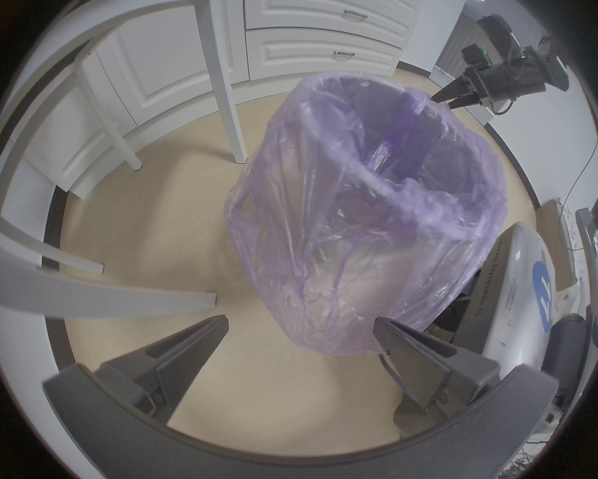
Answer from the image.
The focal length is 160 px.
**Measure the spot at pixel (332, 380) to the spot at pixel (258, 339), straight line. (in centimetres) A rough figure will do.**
Around 16 cm, point to point.

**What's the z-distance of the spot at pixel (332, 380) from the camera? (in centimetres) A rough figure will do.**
Close to 24 cm.

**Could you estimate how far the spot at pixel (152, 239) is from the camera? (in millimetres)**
I'd say 296 mm.

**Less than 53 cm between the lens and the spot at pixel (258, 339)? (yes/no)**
Yes.

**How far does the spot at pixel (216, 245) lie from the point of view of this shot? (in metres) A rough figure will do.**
Its depth is about 0.30 m.

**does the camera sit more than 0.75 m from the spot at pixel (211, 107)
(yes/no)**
No.

